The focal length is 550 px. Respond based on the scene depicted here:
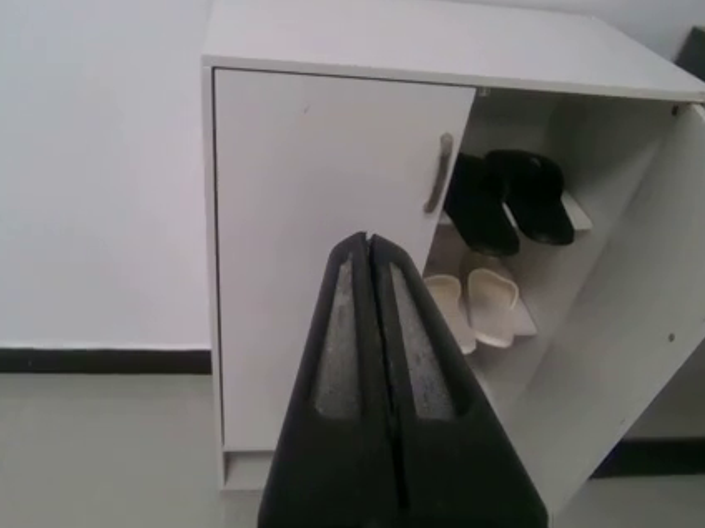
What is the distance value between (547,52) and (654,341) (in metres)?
0.33

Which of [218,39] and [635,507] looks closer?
[218,39]

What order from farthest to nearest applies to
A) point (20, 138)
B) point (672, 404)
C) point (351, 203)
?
1. point (672, 404)
2. point (20, 138)
3. point (351, 203)

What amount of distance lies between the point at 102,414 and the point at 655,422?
0.97m

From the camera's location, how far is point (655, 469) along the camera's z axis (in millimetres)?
1061

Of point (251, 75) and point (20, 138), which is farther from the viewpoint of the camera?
point (20, 138)

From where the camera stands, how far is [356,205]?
55.1 cm

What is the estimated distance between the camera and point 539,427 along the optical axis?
2.789 feet

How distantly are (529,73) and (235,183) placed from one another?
28.3 cm

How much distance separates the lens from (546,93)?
31.80 inches

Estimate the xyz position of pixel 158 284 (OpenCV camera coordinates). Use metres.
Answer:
(-0.336, 0.036, 0.935)

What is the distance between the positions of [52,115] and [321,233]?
44.3 centimetres

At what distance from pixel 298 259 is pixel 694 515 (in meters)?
0.95

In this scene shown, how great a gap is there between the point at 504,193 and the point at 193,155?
0.43 metres

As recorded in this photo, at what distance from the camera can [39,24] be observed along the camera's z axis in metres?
0.66

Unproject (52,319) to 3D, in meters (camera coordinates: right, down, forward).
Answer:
(-0.538, 0.100, 0.953)

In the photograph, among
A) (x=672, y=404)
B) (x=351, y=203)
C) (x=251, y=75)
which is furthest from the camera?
(x=672, y=404)

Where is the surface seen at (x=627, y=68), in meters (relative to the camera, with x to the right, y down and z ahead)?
(0.275, -0.195, 0.566)

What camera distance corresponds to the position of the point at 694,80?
570mm

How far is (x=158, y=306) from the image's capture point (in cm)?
96.6

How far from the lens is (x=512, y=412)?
0.92 meters

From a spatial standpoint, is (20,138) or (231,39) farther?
(20,138)

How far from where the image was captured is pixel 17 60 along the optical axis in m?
0.68
